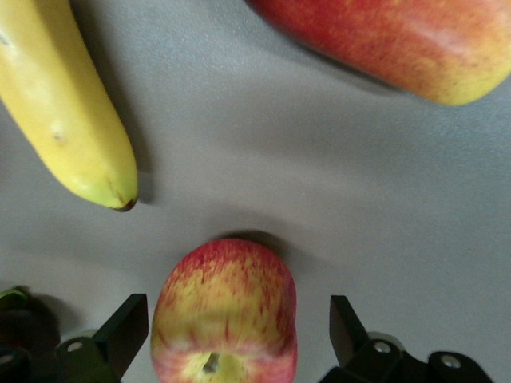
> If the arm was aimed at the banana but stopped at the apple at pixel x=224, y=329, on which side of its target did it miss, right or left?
right
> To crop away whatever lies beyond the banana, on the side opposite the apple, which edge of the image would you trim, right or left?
left
